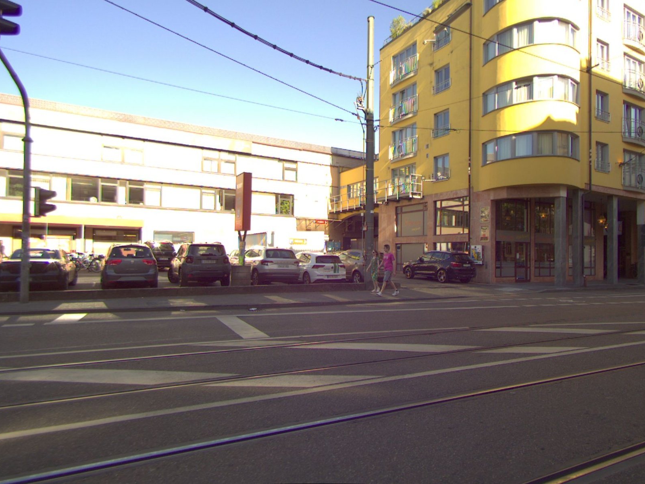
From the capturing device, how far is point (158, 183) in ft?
101

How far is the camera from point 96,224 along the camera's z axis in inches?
1117

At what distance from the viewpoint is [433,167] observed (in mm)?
25862

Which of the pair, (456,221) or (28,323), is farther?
(456,221)

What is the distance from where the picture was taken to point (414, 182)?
2707 cm

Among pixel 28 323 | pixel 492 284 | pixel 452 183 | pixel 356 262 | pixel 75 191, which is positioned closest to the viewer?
pixel 28 323

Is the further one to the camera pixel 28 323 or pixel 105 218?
pixel 105 218

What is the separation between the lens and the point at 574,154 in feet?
69.3

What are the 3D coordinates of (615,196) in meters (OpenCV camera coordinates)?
(18.39, -2.77, 25.01)

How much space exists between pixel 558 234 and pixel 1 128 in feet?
113

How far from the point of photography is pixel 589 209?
27177 mm

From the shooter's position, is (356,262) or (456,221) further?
(456,221)

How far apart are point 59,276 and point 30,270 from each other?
0.77m

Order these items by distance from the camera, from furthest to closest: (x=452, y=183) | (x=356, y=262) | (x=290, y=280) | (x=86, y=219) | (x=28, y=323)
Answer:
1. (x=86, y=219)
2. (x=452, y=183)
3. (x=356, y=262)
4. (x=290, y=280)
5. (x=28, y=323)

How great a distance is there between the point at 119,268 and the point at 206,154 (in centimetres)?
2159

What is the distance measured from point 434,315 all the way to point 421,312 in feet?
2.39

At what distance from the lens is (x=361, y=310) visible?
11.1 metres

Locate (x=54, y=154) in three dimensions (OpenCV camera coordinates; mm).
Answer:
(-18397, -5751, 27185)

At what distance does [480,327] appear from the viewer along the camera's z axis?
845 cm

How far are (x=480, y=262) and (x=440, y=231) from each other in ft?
14.6

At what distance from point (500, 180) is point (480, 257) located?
418 cm

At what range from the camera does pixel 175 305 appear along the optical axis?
11190mm

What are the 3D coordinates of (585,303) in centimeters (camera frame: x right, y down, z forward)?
(878, 197, 1330)
